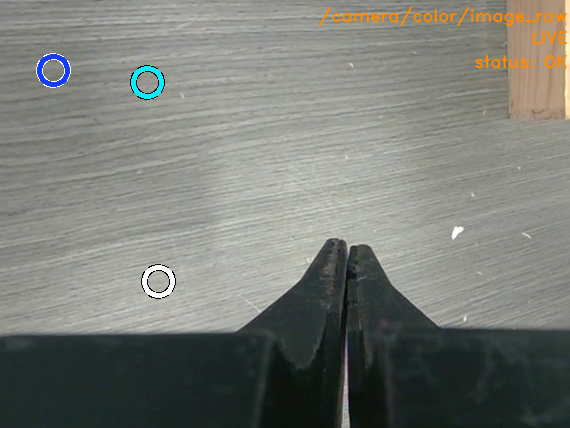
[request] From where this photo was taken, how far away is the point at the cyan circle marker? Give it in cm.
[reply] 25.4 cm
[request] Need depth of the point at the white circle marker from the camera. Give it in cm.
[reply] 27.1 cm
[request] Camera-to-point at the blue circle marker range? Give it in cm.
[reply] 24.1 cm
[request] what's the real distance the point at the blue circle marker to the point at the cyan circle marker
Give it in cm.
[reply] 3.9 cm
